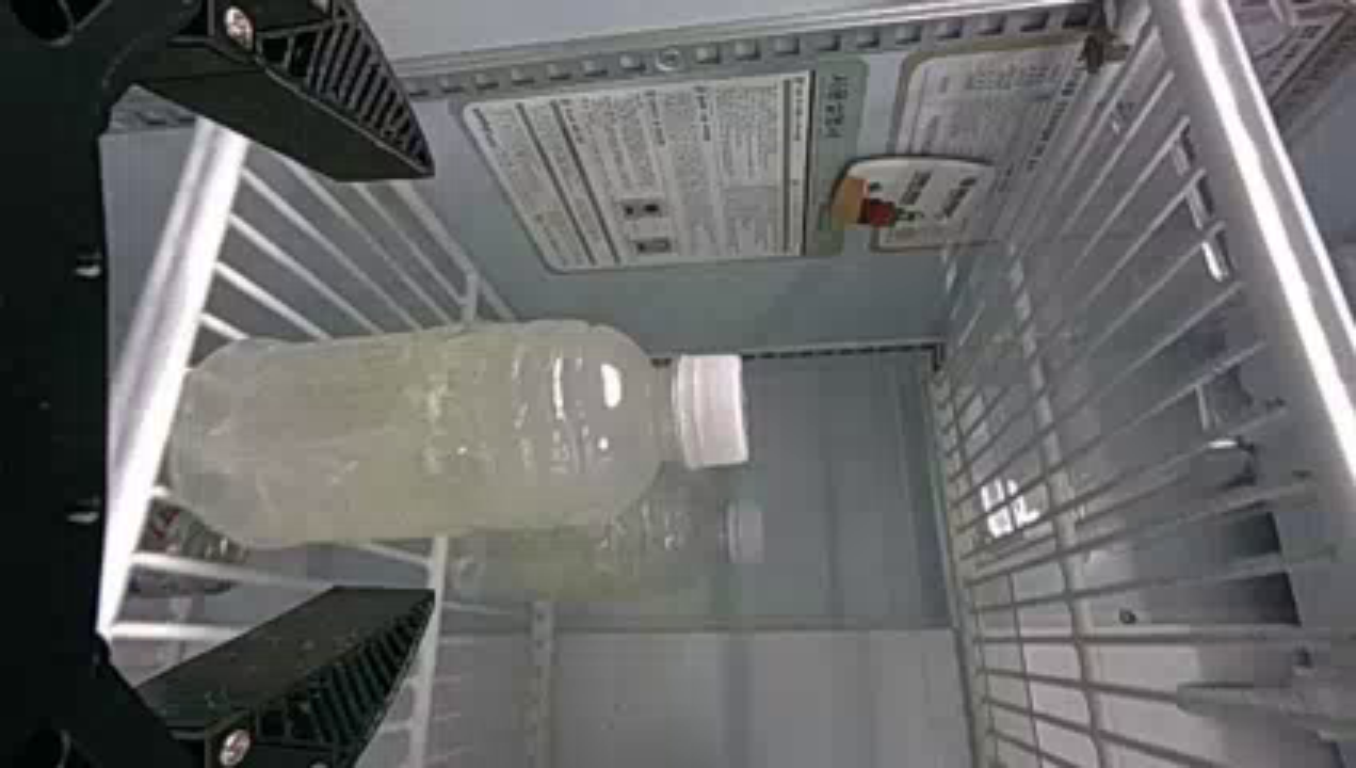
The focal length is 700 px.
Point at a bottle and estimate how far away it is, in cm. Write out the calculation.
Pixel: (500, 424)
Edges: (172, 450), (743, 409)
Apparent size = √((743 − 172)² + (450 − 409)²) = 572 px
Physical size ≈ 15.3 cm
Depth = focal length × physical size ÷ apparent size = 700 × 15.3 ÷ 572 = 18.7 cm
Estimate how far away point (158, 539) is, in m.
0.36
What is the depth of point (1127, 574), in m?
0.45
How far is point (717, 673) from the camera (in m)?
0.45
